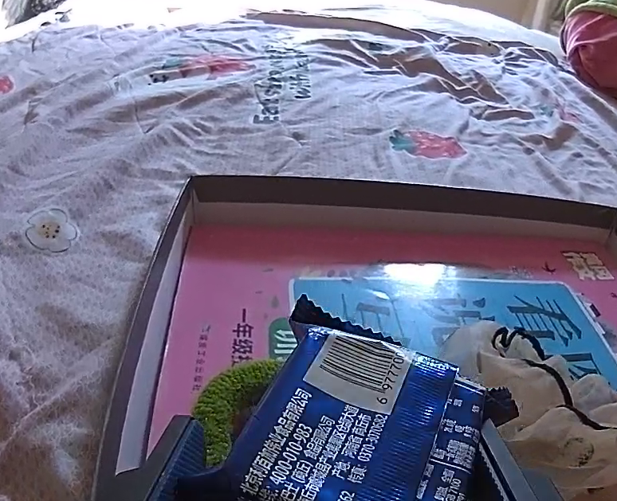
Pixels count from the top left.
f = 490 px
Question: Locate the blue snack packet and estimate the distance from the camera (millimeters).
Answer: (x=360, y=460), 94 mm

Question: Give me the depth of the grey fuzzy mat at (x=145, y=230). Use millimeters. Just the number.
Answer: Not visible.

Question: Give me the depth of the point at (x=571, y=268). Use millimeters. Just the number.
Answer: 288

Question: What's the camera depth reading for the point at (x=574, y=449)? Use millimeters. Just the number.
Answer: 108

